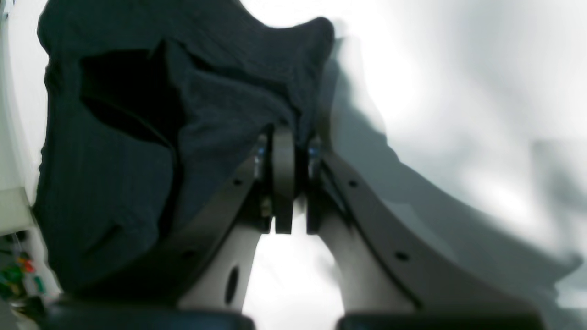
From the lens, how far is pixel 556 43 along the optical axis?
83 millimetres

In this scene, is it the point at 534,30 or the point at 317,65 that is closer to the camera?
the point at 534,30

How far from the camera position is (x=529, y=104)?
0.089m

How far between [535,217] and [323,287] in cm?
10.7

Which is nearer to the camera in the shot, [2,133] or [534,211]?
[534,211]

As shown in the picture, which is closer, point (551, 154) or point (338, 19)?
point (551, 154)

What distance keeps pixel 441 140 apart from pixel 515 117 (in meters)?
0.025

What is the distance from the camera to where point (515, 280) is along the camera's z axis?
9.9 cm

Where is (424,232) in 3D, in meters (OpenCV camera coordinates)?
(0.060, 0.031, 0.115)

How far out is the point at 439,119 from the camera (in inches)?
4.13

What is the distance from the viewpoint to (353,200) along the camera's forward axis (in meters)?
0.075

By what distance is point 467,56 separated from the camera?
0.317 ft

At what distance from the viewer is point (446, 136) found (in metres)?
0.104

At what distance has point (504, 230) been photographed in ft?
0.324

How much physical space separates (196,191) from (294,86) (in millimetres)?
107

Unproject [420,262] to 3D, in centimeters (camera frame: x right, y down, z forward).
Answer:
(2.8, 2.2, 5.6)

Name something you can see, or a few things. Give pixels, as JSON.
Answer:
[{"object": "T-shirt", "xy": [138, 151]}]

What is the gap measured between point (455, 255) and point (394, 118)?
6.6 cm
